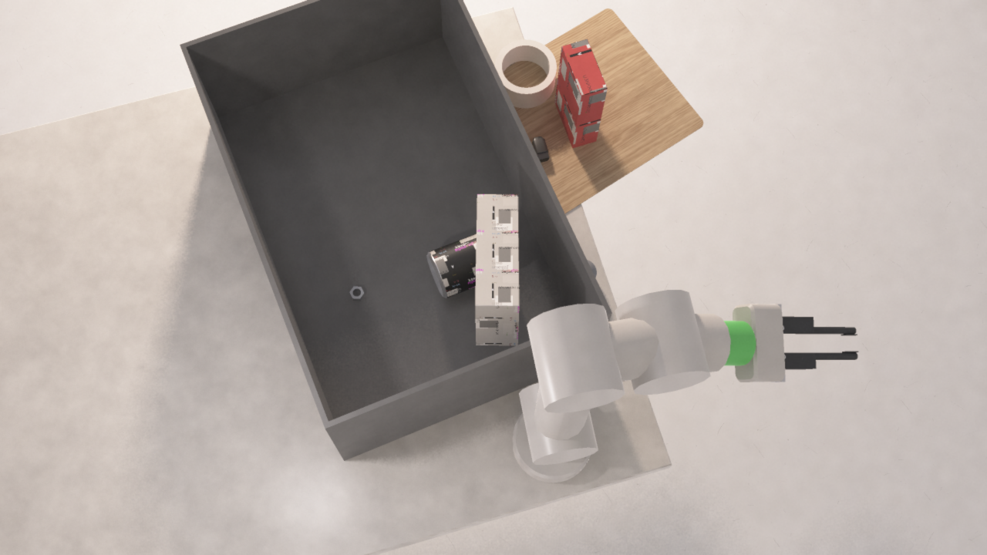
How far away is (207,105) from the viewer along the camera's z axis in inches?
64.01

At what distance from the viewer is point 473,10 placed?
268.6 centimetres

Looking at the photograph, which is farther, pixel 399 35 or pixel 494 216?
pixel 399 35

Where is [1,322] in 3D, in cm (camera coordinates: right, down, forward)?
(-73.6, 6.8, 174.7)

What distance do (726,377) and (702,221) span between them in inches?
13.66

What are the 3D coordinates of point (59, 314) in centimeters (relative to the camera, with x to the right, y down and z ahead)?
(-65.1, 5.5, 175.2)

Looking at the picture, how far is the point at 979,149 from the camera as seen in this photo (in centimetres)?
258.2

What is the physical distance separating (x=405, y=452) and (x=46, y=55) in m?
1.498

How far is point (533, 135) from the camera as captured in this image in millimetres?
1858

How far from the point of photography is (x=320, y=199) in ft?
5.958

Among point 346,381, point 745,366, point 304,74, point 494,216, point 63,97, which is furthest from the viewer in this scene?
point 63,97

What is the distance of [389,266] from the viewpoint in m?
1.780

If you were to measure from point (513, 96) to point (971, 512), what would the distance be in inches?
50.21

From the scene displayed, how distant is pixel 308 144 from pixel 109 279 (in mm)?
367

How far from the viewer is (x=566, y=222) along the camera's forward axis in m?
1.573

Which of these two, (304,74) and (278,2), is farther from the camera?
(278,2)

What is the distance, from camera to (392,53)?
6.226ft

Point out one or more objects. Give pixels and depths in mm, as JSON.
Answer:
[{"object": "plug", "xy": [540, 149], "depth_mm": 1834}, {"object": "box", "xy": [580, 93], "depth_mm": 1689}]
